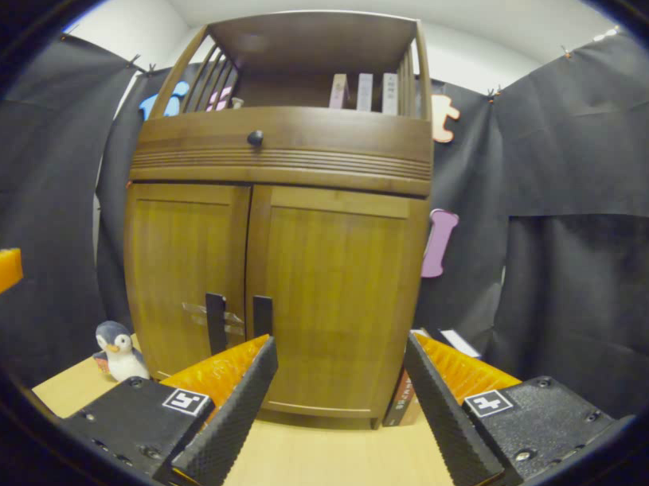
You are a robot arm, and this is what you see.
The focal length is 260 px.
When you look at this picture and think about how far things are from the camera, which would you say is nearer, the point at x=251, y=88 or the point at x=318, y=369?
The point at x=318, y=369.
The point at x=177, y=252 closer than 1000 millimetres to the lens? (yes/no)
Yes.
How far away does the point at x=510, y=132 sit from the point where this was shot? No need to be exact.
Around 808 millimetres.
Answer this for the image: the point at x=240, y=294 closer to the camera than the point at x=517, y=139? (yes/no)
Yes.
How far does the camera sit from the point at x=424, y=62? No need to be exact.
Around 373 millimetres.
In three-dimensional space, how far apart are the point at x=240, y=294 and the point at x=517, y=139? No need to be exact.
Around 1185 millimetres.
